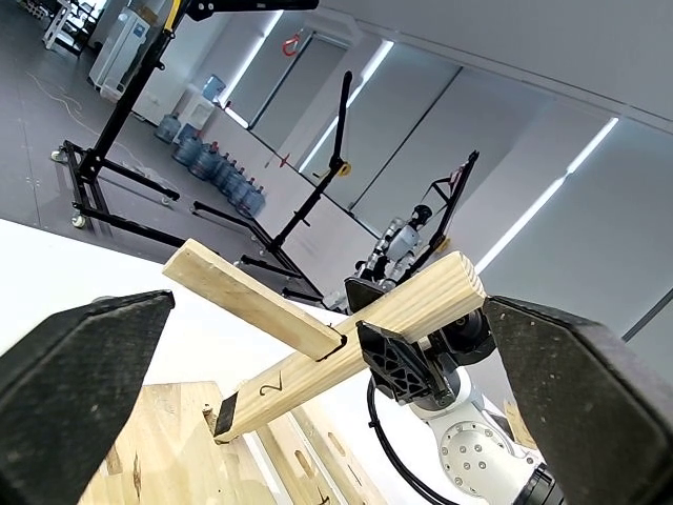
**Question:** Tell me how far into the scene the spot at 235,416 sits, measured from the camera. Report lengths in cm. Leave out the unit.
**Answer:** 27.1

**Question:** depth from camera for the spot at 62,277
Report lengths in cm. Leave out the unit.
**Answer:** 33.9

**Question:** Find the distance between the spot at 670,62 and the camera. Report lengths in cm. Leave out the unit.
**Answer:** 163.0

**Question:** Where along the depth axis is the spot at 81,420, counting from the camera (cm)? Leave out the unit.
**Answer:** 5.7

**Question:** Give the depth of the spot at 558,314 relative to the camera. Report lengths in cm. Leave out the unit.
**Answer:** 7.0

